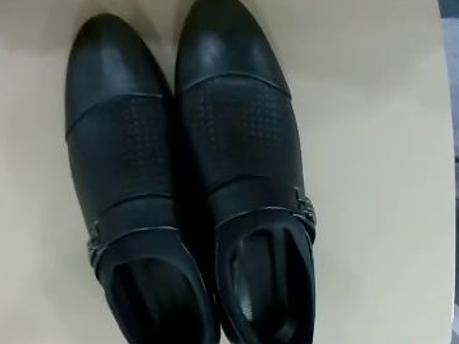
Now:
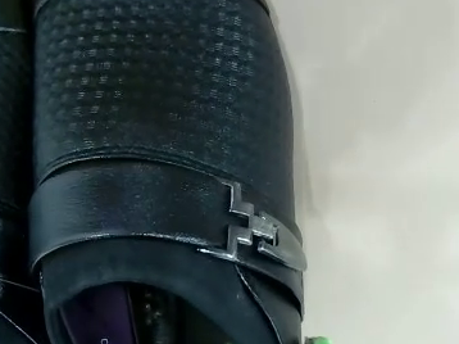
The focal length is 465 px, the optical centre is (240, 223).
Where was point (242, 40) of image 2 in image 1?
[289, 119]
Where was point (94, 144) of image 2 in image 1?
[242, 169]
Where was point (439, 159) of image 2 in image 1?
[364, 175]
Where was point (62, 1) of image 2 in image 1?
[202, 89]
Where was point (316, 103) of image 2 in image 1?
[306, 145]
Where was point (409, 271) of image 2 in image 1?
[348, 232]
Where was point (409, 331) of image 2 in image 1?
[348, 265]
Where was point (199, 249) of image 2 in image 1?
[290, 214]
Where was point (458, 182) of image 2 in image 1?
[373, 186]
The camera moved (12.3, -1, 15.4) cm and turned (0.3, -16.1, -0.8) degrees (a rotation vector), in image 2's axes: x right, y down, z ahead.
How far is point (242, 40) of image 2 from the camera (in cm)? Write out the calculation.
Match in image 1: (289, 119)
Lens distortion: too large to triangulate
Depth by eye ≈ 14.6 cm
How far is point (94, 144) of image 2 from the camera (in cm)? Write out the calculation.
Match in image 1: (242, 169)
Lens distortion: too large to triangulate
Depth by eye ≈ 12.4 cm
